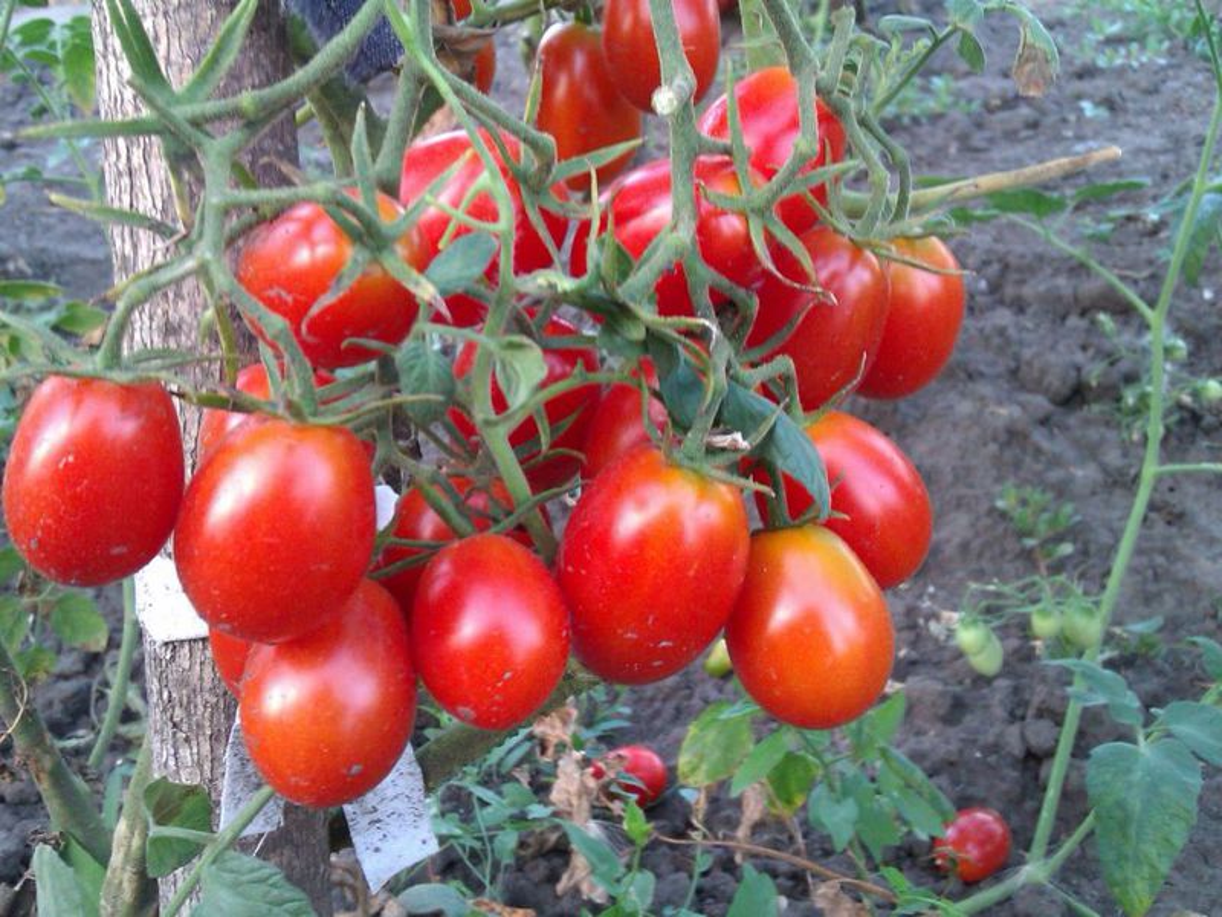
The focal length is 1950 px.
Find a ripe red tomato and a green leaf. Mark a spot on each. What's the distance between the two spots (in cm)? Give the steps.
Ripe red tomato: pixel (651, 567), depth ≈ 51.3 cm
Green leaf: pixel (779, 442), depth ≈ 51.3 cm
Offset across the image ≈ 4.7 cm
Depth offset = 51.3 − 51.3 = 0.0 cm
Distance = √(offset across the image² + depth offset²) = √(4.7² + 0.0²) = 4.7 cm
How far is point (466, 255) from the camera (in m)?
0.47
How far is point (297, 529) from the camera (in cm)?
47.6
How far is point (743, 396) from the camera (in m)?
0.51
